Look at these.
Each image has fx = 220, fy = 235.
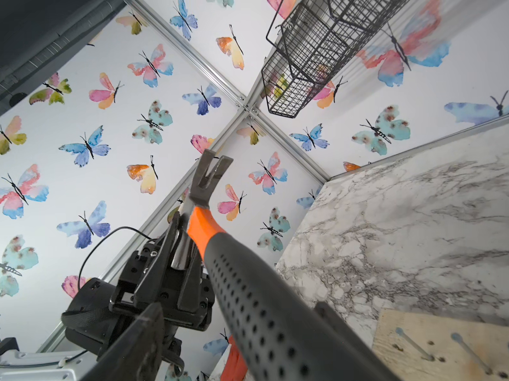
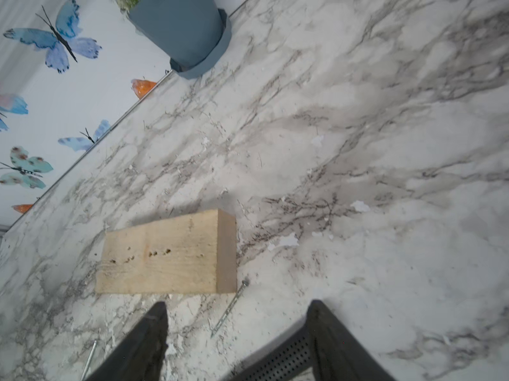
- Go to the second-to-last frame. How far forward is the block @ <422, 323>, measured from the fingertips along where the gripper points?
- 94 millimeters or so.
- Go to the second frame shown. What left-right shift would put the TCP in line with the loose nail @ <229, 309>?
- 4 millimeters left to line up with the loose nail @ <229, 309>.
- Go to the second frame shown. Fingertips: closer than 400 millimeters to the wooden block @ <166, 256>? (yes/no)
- yes
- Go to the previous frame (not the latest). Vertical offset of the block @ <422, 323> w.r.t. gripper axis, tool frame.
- Roughly 144 millimeters down.
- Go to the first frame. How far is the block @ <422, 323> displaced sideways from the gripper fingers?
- It's 212 millimeters right.
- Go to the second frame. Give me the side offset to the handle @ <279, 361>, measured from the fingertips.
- About 39 millimeters right.
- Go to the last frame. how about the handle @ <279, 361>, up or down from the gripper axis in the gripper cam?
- Direction: down.
